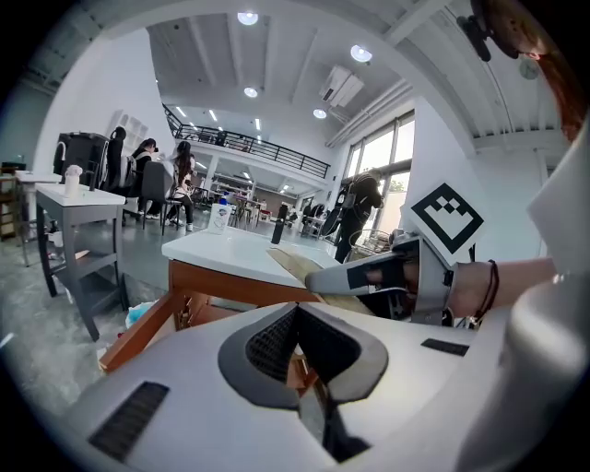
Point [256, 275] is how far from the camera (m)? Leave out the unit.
0.31
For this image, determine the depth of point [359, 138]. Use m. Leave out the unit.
4.63
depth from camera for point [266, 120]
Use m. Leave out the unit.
5.42
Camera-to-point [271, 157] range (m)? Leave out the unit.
5.89
